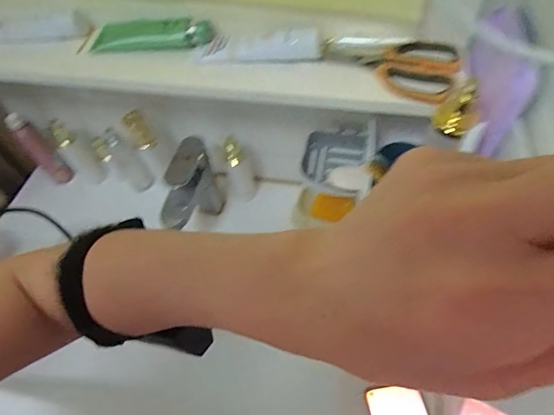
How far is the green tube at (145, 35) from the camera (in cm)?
50.7
